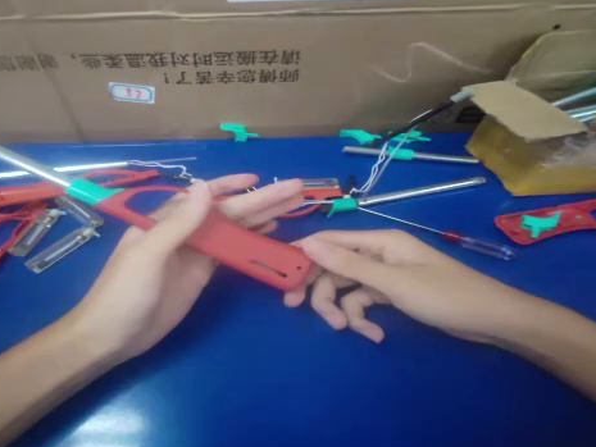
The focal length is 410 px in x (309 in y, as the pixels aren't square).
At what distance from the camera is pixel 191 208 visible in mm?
223

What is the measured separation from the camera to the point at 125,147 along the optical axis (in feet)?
1.368

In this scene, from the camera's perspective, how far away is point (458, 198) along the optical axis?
0.397 meters

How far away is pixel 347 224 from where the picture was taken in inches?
14.40

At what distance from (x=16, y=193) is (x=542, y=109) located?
0.457m

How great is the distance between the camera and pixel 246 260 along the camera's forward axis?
0.816 ft

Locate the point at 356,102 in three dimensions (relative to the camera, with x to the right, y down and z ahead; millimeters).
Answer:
(60, -165, 418)

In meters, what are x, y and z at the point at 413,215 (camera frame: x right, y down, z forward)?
(0.098, -0.010, 0.375)

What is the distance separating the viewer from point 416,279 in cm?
25.3

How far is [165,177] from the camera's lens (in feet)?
1.278

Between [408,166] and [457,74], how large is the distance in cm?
12.4

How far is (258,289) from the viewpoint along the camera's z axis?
0.903 feet

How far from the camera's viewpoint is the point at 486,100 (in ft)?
1.169

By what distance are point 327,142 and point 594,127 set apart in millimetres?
225

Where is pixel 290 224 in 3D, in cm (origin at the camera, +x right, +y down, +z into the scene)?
(-0.8, 0.0, 35.8)

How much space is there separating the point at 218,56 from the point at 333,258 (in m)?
0.256

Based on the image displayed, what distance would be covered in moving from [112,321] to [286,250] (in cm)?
11.0
